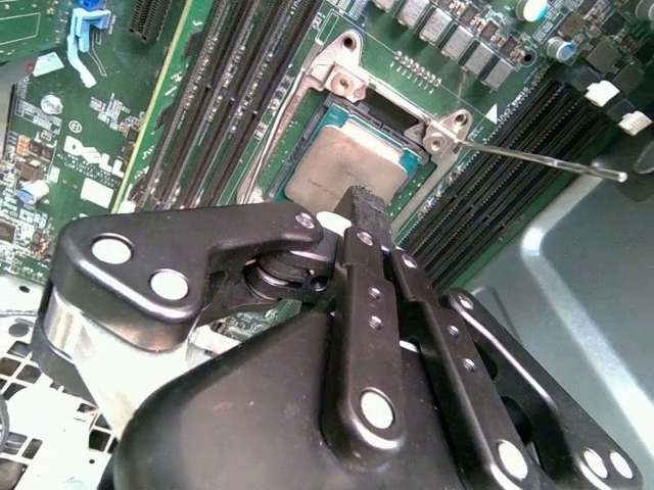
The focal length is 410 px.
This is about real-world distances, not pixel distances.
Work out how far the spot at 633,466 is from the spot at 438,200.
12.4cm.
The spot at 144,320 and the spot at 279,166: how much farther off is the second one?
11.6cm.
The spot at 633,466 — depth?
8.9cm.
For my depth test, please say which of the spot at 30,46 and the spot at 464,45 is the farther object.
The spot at 464,45.
Distance of the spot at 438,200 from the lens?
19.1cm.
